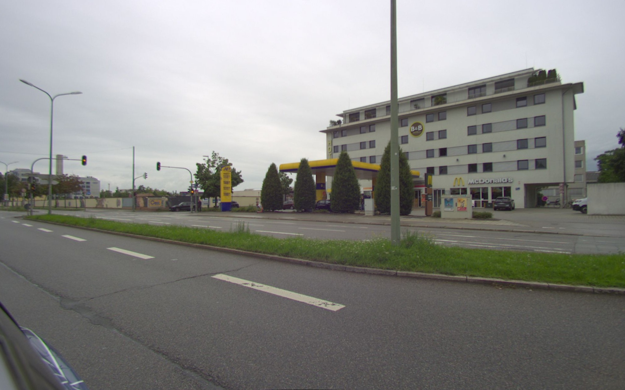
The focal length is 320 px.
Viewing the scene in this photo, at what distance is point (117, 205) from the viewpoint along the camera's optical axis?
65.4 meters

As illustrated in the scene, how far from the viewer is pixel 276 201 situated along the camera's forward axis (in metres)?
36.0

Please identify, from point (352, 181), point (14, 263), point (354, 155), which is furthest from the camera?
point (354, 155)

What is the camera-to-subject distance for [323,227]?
69.1 ft

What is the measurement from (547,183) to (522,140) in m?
6.19

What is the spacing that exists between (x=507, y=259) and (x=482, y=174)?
45.0 meters

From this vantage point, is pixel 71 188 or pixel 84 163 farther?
pixel 71 188

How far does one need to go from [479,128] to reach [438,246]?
46.1m

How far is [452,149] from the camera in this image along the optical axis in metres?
48.7

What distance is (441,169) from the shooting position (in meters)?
49.8

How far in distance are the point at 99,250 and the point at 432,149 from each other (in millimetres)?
48887

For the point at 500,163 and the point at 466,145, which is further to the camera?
the point at 466,145

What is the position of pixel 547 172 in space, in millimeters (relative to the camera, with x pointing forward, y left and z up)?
(41130, -30311, 2673)

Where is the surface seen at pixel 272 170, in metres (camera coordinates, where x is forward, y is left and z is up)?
(37.00, 3.96, 2.55)

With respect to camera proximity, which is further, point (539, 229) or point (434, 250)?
point (539, 229)

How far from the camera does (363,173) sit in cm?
3752

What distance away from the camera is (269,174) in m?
37.0

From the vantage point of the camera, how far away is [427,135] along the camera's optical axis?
168 ft

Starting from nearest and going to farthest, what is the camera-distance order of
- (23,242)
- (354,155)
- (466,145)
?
(23,242)
(466,145)
(354,155)

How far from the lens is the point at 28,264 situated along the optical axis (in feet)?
26.3

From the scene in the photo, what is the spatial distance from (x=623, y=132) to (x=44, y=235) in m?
47.4

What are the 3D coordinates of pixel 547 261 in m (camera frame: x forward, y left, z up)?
(5.96, -4.39, -1.20)

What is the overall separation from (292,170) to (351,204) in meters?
10.5
